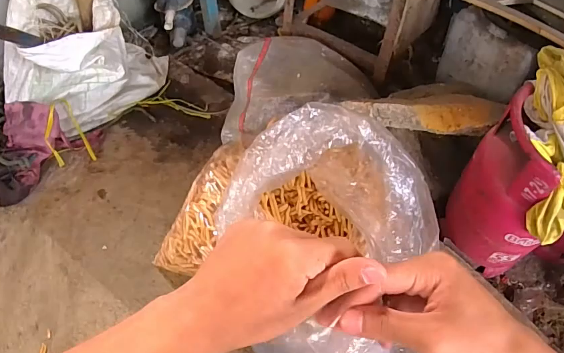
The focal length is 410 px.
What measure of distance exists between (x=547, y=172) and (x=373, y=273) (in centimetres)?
44.4

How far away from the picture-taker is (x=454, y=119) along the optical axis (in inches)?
29.04

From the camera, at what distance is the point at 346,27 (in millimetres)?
1512

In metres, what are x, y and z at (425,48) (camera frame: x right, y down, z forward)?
(0.477, -0.455, 1.291)

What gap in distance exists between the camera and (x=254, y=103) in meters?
0.92

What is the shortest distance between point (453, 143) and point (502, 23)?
1.279ft

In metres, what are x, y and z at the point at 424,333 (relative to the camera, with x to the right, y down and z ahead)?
(0.088, 0.090, 0.224)

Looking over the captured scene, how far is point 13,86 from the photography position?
0.88m

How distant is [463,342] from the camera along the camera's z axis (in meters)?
0.22

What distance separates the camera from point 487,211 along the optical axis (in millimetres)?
688

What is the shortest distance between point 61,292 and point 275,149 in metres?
0.58

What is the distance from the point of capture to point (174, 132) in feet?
3.39

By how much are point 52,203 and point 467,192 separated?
37.05 inches

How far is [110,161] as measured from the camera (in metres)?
0.99

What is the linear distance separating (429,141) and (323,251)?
72.9cm

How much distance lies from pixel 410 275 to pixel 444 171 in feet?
2.40

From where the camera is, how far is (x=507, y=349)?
0.720ft

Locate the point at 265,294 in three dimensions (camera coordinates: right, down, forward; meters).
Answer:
(-0.010, 0.070, 0.237)
